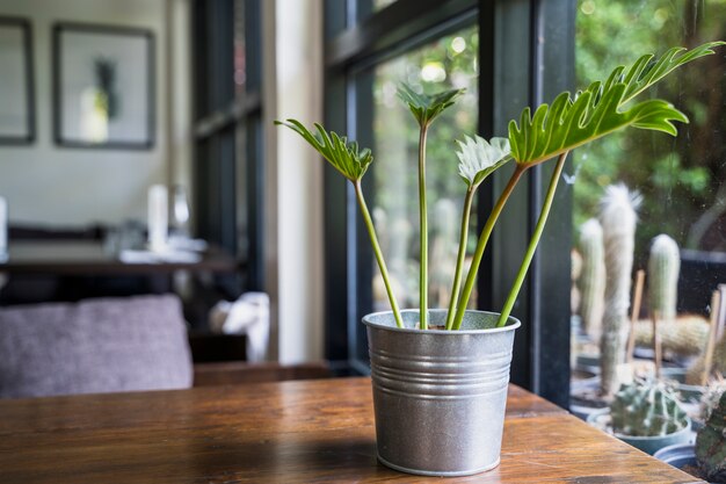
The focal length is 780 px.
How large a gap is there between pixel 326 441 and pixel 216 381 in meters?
0.99

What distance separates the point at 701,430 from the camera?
1058mm

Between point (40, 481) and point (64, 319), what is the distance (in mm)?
891

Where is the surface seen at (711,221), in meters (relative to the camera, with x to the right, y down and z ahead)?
(0.47, -0.03, 1.05)

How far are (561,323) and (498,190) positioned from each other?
268mm

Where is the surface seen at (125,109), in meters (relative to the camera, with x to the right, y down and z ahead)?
(-1.99, -1.11, 6.54)

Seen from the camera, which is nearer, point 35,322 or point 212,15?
point 35,322

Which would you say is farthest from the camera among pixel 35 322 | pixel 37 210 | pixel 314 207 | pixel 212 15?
pixel 37 210

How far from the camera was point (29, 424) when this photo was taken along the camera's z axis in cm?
103

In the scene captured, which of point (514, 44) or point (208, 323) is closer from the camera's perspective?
point (514, 44)

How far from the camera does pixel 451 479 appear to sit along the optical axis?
83 cm

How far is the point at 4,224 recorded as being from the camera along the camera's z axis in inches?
160

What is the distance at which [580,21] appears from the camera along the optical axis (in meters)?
1.36

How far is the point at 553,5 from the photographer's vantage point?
54.8 inches

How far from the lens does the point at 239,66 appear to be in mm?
4312

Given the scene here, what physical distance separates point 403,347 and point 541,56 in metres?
0.78

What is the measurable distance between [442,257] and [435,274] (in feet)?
0.20

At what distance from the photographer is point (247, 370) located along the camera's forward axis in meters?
1.93

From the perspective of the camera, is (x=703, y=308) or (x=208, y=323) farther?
(x=208, y=323)

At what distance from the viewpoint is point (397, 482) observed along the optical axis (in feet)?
2.72

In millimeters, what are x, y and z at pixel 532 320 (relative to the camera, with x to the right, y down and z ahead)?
(311, 145, 1427)

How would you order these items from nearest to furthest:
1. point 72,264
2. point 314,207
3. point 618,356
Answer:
point 618,356, point 314,207, point 72,264

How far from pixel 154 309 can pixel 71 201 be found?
16.8 feet
